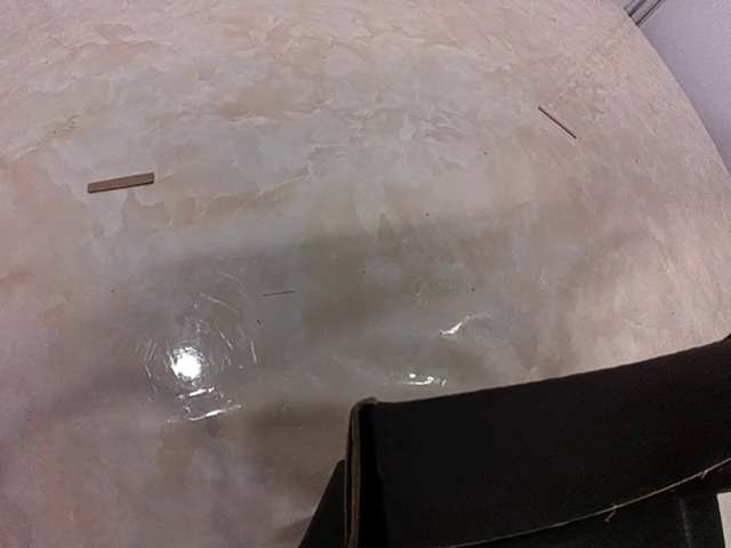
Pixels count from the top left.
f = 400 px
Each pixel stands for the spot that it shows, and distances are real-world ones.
Operator: Distance, point (535, 247) to point (194, 215)? No need to be exact.
Robot: 17 centimetres
Operator: What's the depth to point (208, 158)? No need to be exact.
Robot: 16 centimetres
Operator: what is distance between point (440, 159) and point (96, 348)
No need to be exact.
Robot: 18 centimetres
